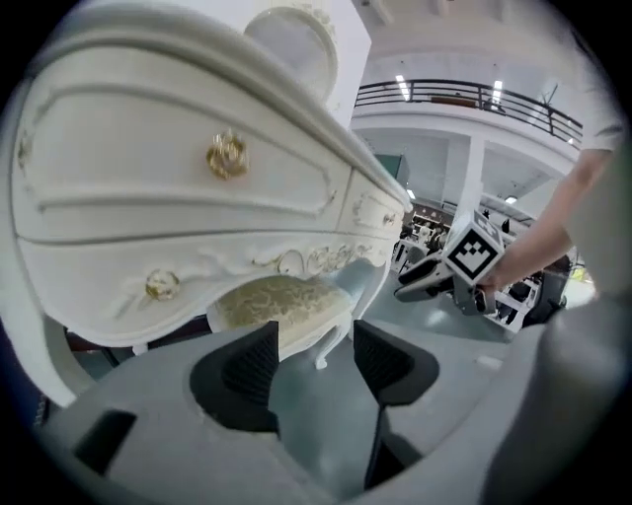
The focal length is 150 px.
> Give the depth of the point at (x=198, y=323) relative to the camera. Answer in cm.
~51.6 centimetres
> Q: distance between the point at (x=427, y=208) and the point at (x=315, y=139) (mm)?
~7536 millimetres
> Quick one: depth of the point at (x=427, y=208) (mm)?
~5585 millimetres
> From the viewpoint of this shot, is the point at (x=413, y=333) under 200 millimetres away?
yes
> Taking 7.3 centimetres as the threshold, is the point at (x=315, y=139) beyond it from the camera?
yes
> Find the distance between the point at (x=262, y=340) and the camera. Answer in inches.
~3.3 inches
